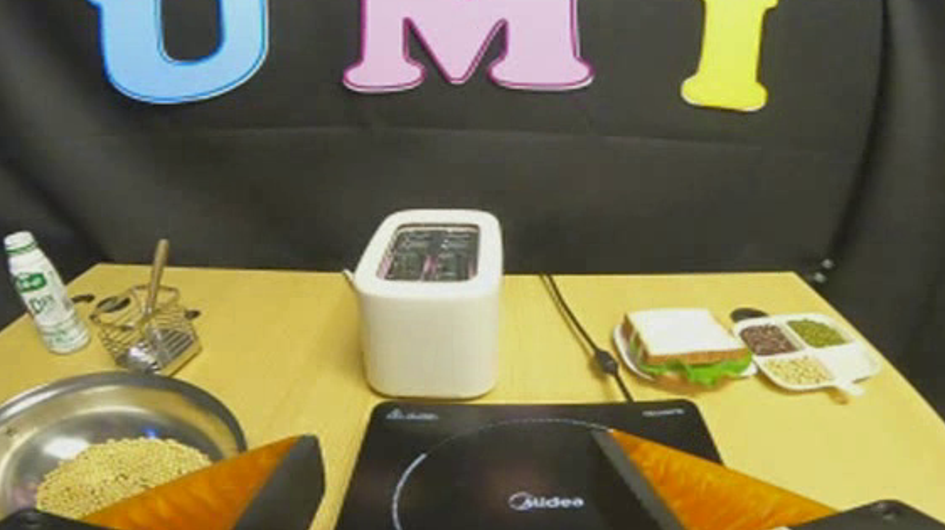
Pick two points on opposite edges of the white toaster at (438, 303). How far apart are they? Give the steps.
Physical size ≈ 11.2 cm
Endpoints: (359, 303), (499, 303)
Size in pixels = 499 − 359 = 140 px
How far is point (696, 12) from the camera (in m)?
0.579
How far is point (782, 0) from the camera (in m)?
0.542
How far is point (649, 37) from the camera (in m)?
0.610
